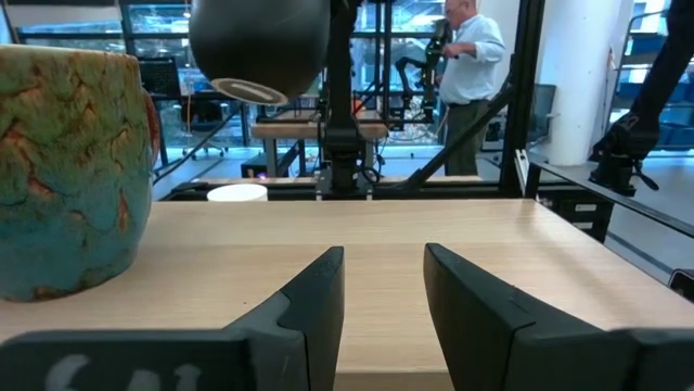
What's the distance between the gripper's fingertips and the mug at (78, 113)?
a. 14.5 cm
b. 7.4 cm
a.

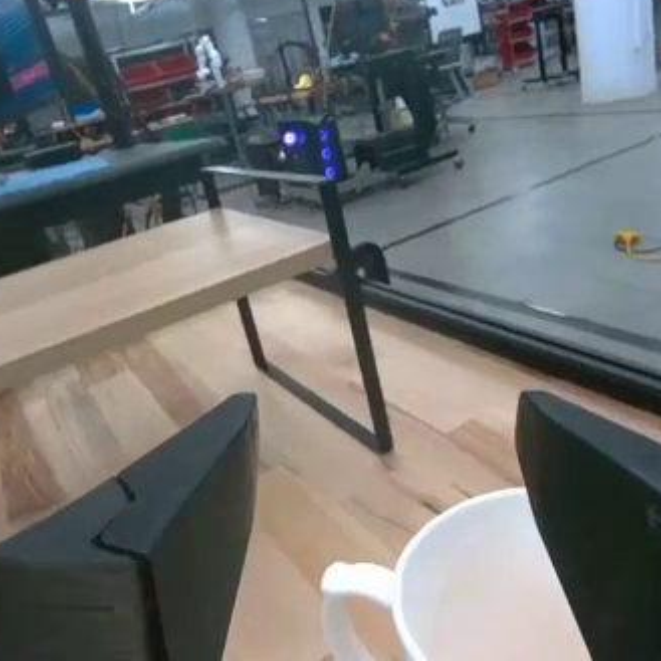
What's the distance between the gripper's fingertips and the white mug?
a. 22.4 cm
b. 54.1 cm
c. 34.8 cm
d. 14.5 cm
d.

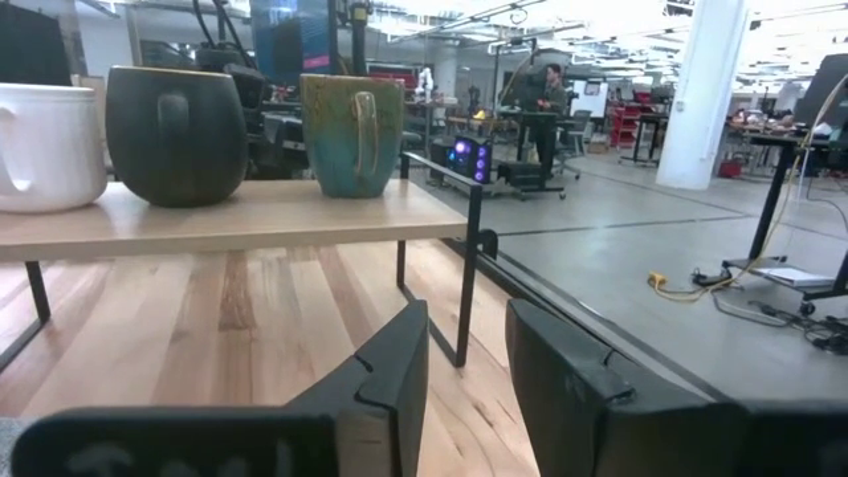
What's the distance between the gripper's fingertips and the black mug at (175, 117)?
a. 19.1 cm
b. 30.2 cm
c. 75.7 cm
d. 47.8 cm
b.

